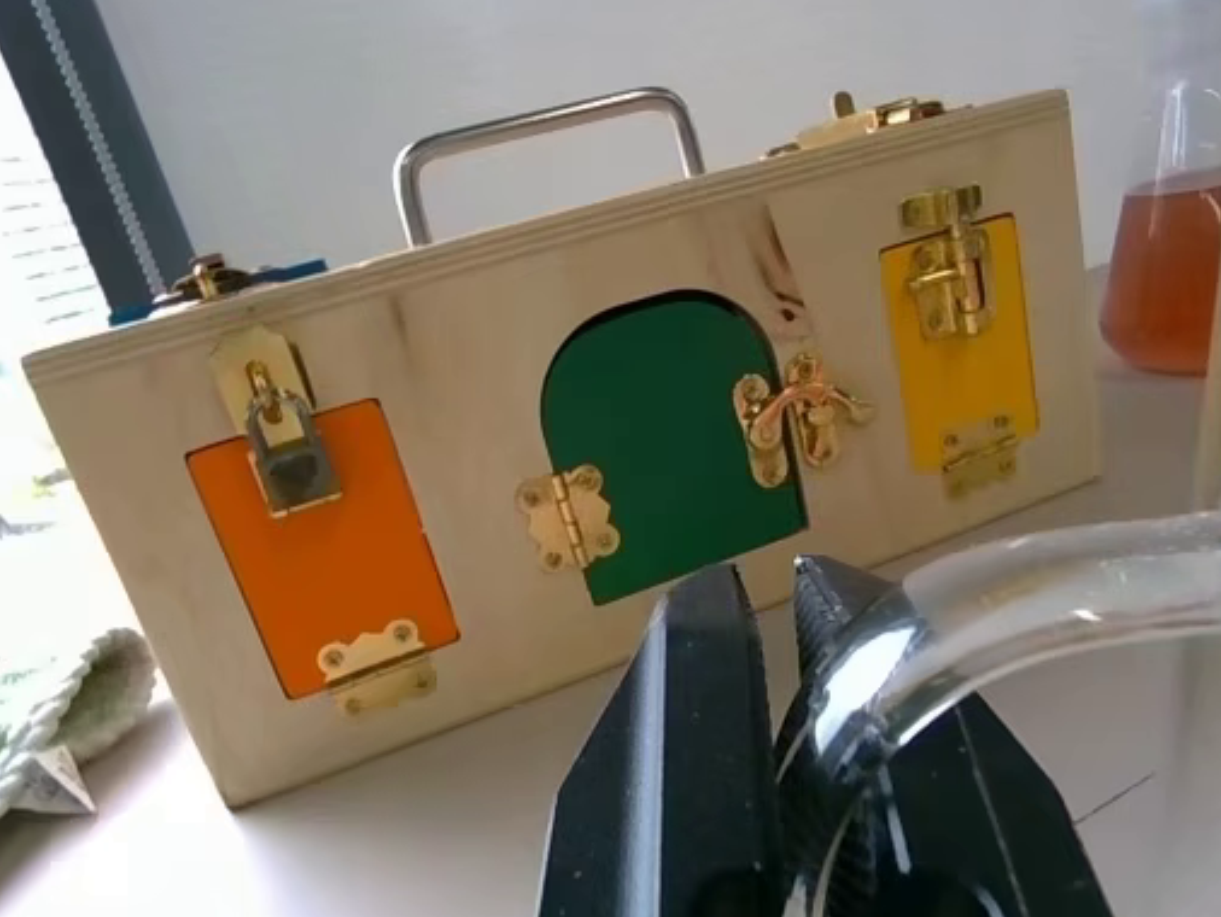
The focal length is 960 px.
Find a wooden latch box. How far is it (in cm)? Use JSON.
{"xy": [396, 491], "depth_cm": 25.1}
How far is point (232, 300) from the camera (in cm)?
22.9
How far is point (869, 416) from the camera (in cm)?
29.5
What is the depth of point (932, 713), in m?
0.068
